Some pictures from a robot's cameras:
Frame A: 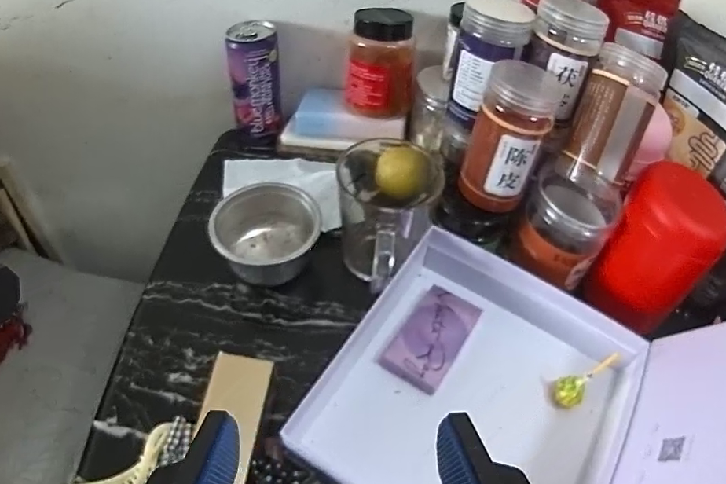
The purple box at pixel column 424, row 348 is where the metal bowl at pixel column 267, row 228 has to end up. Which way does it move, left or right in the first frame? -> right
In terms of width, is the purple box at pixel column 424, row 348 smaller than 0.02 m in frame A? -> no
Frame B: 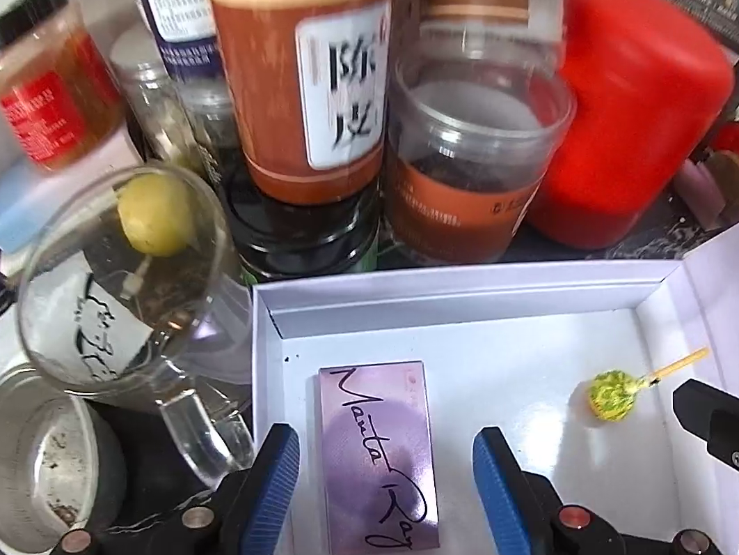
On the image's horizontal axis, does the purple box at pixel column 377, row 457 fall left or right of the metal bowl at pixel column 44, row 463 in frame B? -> right
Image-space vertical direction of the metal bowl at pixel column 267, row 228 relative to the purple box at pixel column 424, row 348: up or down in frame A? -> up
